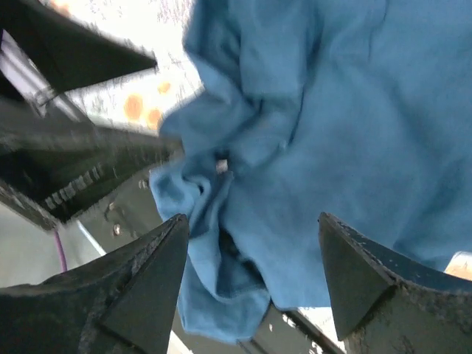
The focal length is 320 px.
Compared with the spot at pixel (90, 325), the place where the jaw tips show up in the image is higher.
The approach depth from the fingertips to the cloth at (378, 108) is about 142 millimetres.
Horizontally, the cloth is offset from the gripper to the right.
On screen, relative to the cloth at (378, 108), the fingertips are lower.
